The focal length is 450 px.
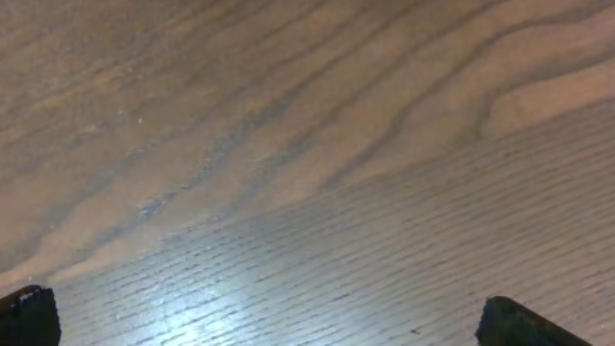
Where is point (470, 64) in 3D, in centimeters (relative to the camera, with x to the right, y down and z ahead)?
(7.2, -4.9, 20.8)

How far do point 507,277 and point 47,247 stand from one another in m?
0.226

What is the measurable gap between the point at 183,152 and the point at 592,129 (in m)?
0.188

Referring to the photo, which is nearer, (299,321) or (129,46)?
(129,46)

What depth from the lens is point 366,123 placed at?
210 millimetres

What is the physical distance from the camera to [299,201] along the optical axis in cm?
21.5

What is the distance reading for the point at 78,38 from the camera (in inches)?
7.76

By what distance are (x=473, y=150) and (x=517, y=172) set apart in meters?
0.023

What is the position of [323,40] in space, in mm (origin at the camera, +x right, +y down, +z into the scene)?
(7, -60, 203)

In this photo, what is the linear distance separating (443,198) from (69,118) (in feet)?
0.594

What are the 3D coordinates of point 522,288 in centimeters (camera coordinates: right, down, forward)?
(10.3, 5.6, 22.7)

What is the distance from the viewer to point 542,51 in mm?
208

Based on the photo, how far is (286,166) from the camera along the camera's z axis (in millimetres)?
212

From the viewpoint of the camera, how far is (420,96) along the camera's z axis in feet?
0.686

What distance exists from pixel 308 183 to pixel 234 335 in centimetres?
8.6

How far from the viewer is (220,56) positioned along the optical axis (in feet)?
0.662

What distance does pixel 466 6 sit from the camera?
0.203 metres

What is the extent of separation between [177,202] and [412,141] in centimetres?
11.4

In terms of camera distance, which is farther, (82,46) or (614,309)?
(614,309)

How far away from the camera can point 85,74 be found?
0.200 m
